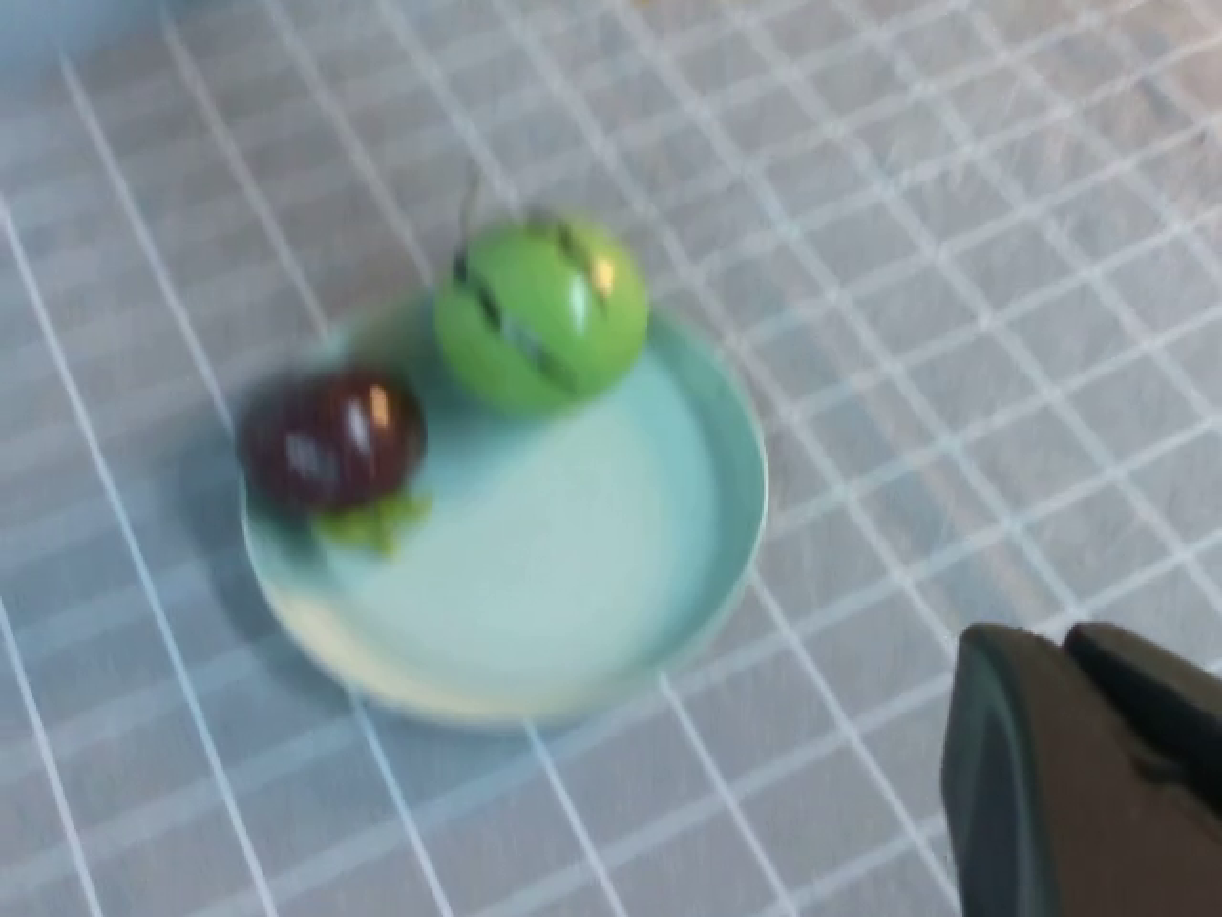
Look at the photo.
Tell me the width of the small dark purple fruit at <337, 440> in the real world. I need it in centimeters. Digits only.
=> 6.0
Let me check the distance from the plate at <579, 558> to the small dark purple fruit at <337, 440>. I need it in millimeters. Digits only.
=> 96
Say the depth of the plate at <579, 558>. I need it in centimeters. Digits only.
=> 41.3
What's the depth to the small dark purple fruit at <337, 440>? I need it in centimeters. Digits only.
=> 37.3
